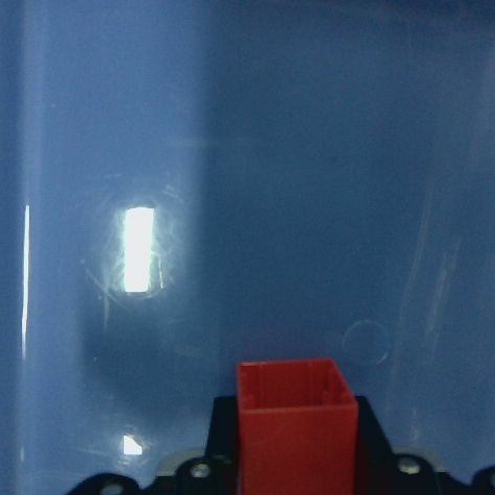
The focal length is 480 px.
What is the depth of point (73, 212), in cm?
13.7
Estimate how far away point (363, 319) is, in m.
0.154
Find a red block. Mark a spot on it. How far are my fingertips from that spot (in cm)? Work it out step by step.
Where the fingertips would meet: at (291, 425), depth ≈ 16.0 cm
Red block: at (282, 448), depth ≈ 12.5 cm
Ahead = object depth - fingertip depth = 12.5 - 16.0 = -3.5 cm
Right of the fingertips ≈ -0.5 cm
Down from the fingertips ≈ -0.7 cm
Straight-line distance = sqrt(ahead^2 + right^2 + down^2) = sqrt((-3.5)^2 + (-0.5)^2 + (-0.7)^2) = 3.6 cm
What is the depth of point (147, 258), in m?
0.142
